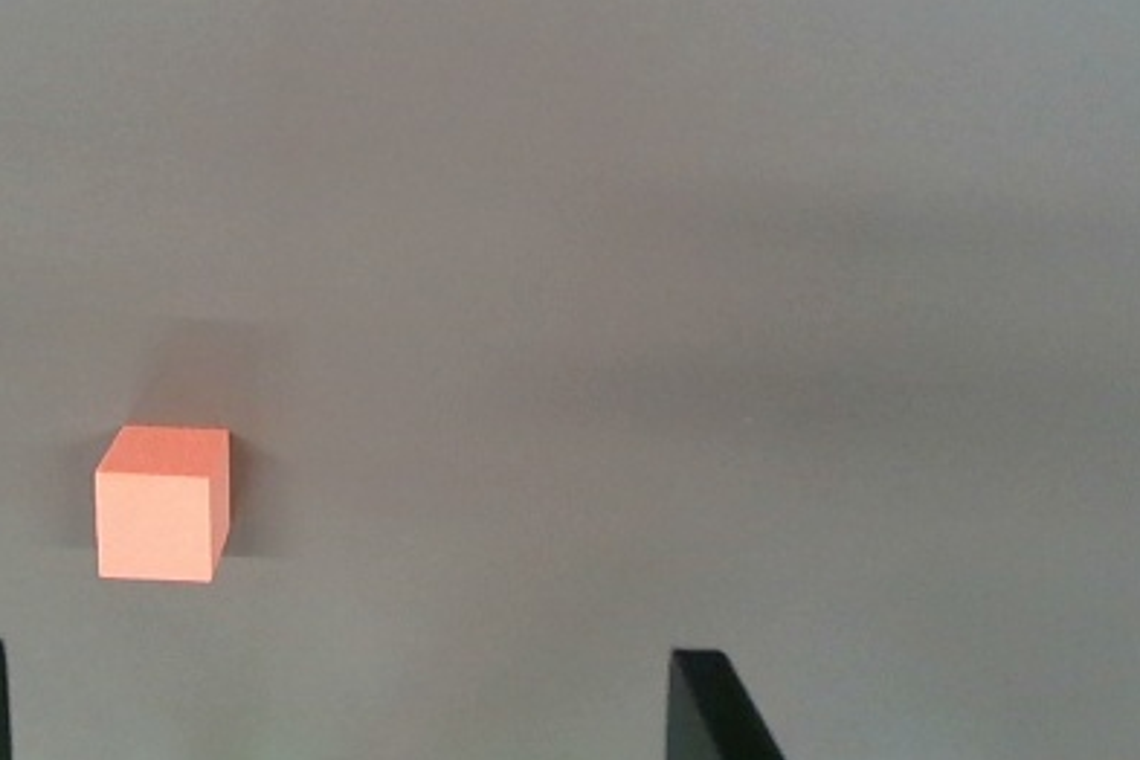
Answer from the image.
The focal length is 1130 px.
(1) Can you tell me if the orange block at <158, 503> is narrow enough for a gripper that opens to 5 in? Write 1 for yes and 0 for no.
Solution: 1
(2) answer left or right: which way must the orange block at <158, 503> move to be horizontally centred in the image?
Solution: Right.
